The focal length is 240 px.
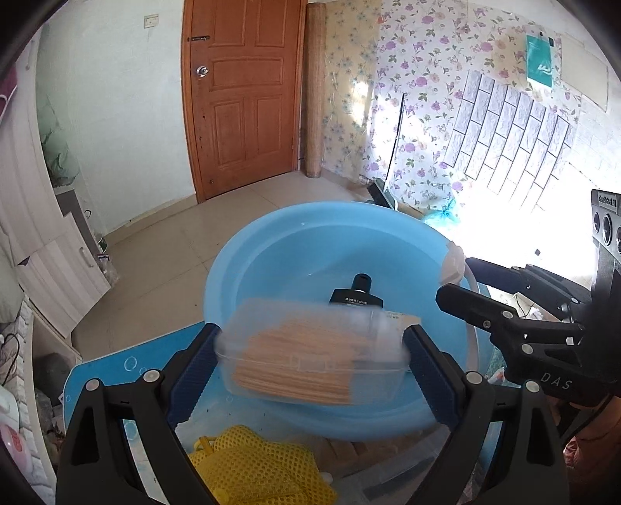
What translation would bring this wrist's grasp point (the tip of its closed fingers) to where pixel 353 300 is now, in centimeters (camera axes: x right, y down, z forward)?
(4.6, 1.0, 12.8)

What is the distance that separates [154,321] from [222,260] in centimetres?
89.1

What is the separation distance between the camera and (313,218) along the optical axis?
0.906 ft

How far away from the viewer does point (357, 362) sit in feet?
0.285

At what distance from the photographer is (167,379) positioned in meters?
0.065

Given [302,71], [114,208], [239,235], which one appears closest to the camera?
[239,235]

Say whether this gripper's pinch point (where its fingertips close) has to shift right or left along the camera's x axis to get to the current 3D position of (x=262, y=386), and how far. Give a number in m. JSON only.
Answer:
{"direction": "left", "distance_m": 0.021}

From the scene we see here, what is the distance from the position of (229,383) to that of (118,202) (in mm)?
1525

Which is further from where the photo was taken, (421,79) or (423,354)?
(421,79)

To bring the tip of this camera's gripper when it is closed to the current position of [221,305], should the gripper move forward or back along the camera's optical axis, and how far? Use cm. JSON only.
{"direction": "forward", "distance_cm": 3.7}

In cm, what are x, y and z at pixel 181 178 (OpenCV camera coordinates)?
(-82.6, -51.6, 129.4)

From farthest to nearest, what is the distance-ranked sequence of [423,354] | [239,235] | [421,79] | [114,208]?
[114,208], [421,79], [239,235], [423,354]

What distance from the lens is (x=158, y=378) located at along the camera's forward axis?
0.209 feet

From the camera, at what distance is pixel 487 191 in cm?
98.3

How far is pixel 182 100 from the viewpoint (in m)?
0.989

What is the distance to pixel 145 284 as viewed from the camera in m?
0.953

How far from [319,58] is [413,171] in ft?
3.419

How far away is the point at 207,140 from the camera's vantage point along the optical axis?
4.150 feet

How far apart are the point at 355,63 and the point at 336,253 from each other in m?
1.547

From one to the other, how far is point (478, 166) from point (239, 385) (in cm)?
137.5

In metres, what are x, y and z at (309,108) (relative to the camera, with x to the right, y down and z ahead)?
(-0.015, -1.116, 1.503)

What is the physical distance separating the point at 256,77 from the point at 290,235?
60.03 inches

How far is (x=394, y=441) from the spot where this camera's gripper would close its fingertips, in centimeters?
11.6

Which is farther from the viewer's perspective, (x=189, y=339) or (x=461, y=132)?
(x=461, y=132)

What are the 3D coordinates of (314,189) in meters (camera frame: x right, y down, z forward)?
(0.017, -0.515, 1.690)

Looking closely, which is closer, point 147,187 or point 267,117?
point 147,187

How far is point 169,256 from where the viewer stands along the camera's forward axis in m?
1.105
